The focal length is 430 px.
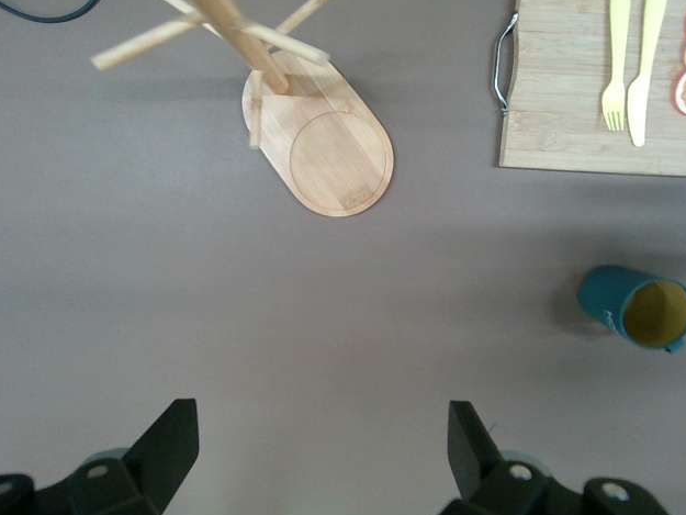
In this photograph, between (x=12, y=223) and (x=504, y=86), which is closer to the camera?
(x=504, y=86)

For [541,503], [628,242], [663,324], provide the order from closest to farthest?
[541,503]
[663,324]
[628,242]

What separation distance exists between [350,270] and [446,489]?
13.87 inches

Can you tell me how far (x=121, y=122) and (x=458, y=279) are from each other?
1.570 feet

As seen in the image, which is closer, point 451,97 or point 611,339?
point 451,97

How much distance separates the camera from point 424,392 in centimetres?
58.6

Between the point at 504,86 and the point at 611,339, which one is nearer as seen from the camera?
the point at 504,86

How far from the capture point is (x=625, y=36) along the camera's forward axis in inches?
19.05

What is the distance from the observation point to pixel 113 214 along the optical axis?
0.563 m

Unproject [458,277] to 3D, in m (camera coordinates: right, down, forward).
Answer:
(0.152, 0.026, 0.558)

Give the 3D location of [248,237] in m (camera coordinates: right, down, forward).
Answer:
(-0.124, -0.026, 0.561)

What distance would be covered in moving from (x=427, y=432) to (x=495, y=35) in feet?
1.723

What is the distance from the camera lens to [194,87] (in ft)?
1.752

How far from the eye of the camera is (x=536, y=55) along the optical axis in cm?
49.6

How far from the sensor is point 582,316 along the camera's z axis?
0.561m

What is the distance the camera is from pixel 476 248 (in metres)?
0.551

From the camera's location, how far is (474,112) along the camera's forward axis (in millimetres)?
524

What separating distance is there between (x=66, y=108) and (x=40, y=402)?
413mm

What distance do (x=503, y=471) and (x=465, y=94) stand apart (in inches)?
19.73

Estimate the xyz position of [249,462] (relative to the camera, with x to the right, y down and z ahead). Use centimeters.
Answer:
(-13.6, 29.9, 61.3)

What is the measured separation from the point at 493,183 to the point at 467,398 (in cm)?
29.3

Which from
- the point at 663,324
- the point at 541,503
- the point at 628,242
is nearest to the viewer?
the point at 541,503

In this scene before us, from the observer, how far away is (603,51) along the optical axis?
49.2 cm
